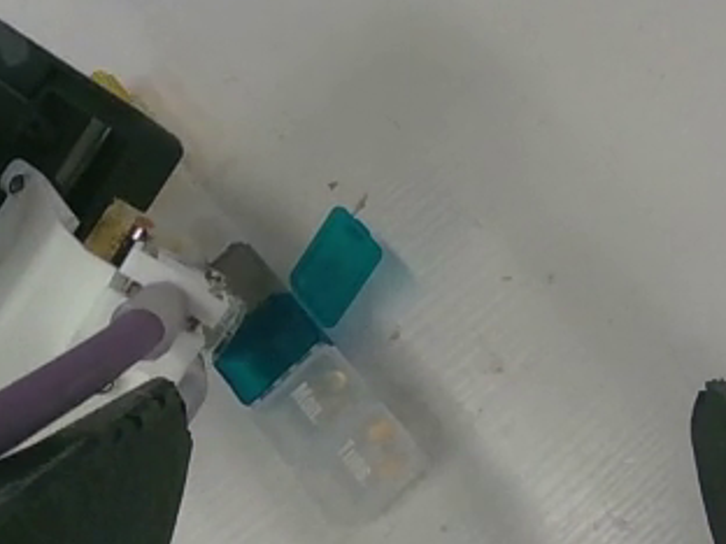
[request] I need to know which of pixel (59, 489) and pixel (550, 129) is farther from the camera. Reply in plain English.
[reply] Between pixel (550, 129) and pixel (59, 489), the one that lies farther from the camera is pixel (550, 129).
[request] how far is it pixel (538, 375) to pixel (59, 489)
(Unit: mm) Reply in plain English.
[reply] The real-world distance between pixel (538, 375) and pixel (59, 489) is approximately 240 mm.
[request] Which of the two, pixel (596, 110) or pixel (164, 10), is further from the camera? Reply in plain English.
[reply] Between pixel (596, 110) and pixel (164, 10), the more distant from the lens is pixel (164, 10).
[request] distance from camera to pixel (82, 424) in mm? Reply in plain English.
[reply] The camera's distance to pixel (82, 424) comes out to 123 mm.
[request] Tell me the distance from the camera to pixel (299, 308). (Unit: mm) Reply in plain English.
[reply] The depth of pixel (299, 308) is 341 mm.
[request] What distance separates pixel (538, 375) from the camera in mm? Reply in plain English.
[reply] The range from the camera to pixel (538, 375) is 323 mm.
